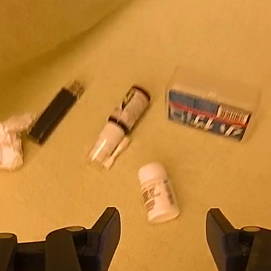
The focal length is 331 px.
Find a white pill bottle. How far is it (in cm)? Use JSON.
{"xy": [158, 193], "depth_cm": 27.0}
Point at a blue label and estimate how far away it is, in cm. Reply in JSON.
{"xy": [211, 112], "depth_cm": 28.3}
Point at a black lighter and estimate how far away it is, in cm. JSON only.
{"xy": [55, 115], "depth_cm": 33.0}
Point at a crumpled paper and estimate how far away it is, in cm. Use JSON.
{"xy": [1, 145], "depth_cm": 29.2}
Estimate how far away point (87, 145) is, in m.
0.323
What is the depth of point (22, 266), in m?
0.087
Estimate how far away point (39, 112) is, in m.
0.345
